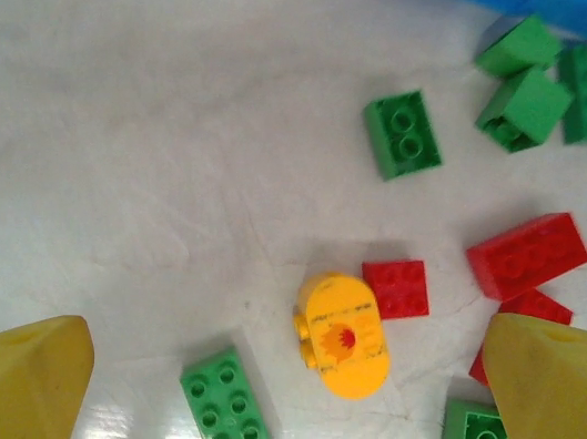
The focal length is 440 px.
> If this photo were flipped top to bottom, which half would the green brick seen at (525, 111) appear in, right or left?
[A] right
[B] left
A
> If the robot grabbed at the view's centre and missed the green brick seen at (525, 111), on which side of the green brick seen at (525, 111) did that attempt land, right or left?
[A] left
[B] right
A
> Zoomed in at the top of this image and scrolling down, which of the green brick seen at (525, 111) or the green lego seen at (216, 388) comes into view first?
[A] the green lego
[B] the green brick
B
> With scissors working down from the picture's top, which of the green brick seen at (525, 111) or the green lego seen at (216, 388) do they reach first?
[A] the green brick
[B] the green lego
A
